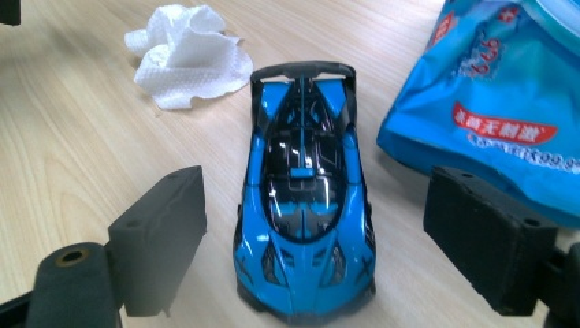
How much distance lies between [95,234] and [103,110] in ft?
0.361

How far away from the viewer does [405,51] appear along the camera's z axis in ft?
0.813

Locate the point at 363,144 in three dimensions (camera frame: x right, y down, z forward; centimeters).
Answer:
(5.0, -1.4, 19.8)

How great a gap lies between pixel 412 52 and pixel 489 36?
106mm

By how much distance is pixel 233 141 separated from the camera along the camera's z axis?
0.208 metres

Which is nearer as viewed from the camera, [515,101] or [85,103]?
[515,101]

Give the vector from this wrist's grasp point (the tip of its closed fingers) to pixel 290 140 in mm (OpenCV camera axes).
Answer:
(-8, -22, 53)

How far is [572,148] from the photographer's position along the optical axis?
0.452 ft

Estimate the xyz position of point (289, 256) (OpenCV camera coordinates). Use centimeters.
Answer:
(0.0, 4.3, 13.8)

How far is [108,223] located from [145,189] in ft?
0.094

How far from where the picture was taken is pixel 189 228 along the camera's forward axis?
82 millimetres

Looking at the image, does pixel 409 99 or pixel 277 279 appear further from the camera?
pixel 409 99

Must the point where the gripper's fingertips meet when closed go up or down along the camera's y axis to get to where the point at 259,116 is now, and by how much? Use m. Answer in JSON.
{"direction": "up", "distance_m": 0.038}

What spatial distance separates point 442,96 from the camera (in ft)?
0.502

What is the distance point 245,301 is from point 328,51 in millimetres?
206

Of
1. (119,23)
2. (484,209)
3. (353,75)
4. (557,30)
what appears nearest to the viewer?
(484,209)

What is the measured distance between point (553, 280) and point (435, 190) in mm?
34

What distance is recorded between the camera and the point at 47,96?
25.2cm

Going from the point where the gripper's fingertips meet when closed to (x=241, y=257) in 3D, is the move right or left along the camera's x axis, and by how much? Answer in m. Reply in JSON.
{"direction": "left", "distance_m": 0.031}

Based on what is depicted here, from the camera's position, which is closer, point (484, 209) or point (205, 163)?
point (484, 209)

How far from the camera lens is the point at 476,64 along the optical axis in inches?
6.04

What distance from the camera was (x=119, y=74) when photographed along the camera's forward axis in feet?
0.858

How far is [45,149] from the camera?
0.715ft

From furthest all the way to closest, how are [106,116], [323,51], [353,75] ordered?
[323,51]
[106,116]
[353,75]

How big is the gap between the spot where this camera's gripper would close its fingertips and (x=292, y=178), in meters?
0.041

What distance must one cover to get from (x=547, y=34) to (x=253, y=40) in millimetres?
212

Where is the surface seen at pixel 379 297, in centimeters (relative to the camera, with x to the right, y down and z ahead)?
(4.5, 6.5, 14.6)
